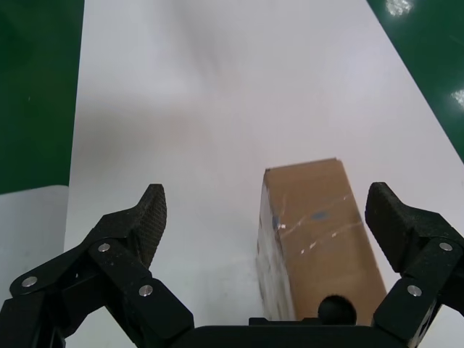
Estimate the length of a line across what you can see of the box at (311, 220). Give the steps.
Actual size ≈ 7.6 cm
Endpoints: (302, 164), (324, 298)
Apparent size = √((324 − 302)² + (298 − 164)²) = 136 px
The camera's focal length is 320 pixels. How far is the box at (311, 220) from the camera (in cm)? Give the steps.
Depth = focal length × actual size ÷ apparent size = 320 × 7.6 ÷ 136 = 17.9 cm
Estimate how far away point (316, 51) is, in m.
0.535
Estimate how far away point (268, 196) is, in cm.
18.4
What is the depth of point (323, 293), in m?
0.158
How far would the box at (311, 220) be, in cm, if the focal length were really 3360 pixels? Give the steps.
Depth = focal length × actual size ÷ apparent size = 3360 × 7.6 ÷ 136 = 187.8 cm
